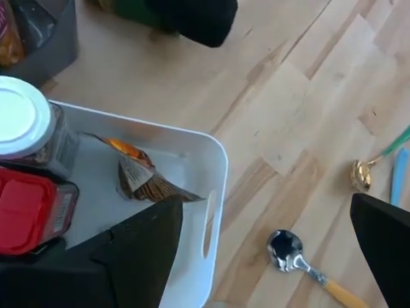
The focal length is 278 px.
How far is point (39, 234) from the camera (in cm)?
16.9
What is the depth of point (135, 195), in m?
0.256
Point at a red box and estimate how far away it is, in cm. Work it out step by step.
Pixel: (9, 210)
Endpoints: (14, 254), (22, 172)
Size in the image = sqrt((22 - 14)**2 + (254 - 172)**2) = 82 px
True size ~ 4.8 cm
Distance from the camera = focal length * true size / size in the image = 278 * 4.8 / 82 = 16.3 cm
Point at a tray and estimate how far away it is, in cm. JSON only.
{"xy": [214, 171], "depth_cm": 23.8}
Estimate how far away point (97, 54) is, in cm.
27.4
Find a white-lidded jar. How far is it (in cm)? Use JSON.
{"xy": [5, 115], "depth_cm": 14.8}
